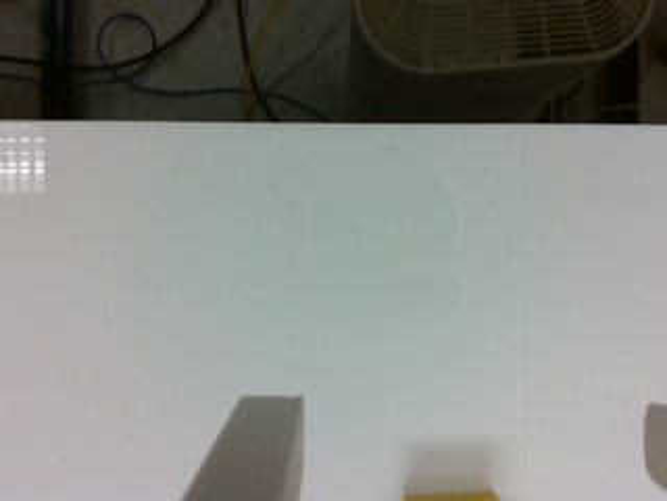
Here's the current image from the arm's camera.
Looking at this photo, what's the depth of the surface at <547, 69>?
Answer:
90.3 centimetres
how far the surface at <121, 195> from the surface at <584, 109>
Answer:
122.9 centimetres
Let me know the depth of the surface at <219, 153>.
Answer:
35.3 centimetres
